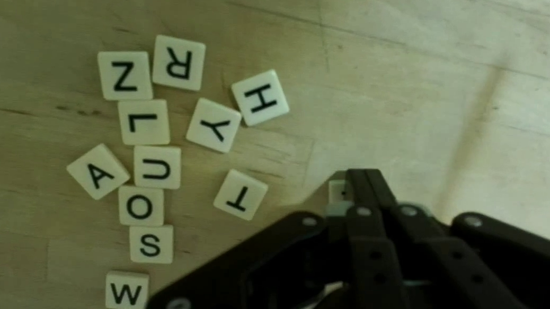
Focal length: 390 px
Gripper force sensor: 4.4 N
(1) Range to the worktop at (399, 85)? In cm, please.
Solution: 16.1 cm
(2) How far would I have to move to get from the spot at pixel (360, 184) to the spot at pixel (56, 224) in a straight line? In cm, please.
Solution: 13.5 cm
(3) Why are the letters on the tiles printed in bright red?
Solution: They aren't red; they're black.
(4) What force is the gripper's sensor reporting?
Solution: 4.4 N
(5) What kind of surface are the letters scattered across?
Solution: A pale wooden surface.
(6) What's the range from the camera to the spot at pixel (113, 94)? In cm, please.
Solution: 15.6 cm
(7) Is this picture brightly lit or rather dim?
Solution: It's rather dim, with darker corners and a soft, slightly grainy look.
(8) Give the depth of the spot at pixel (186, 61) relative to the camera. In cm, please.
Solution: 15.2 cm
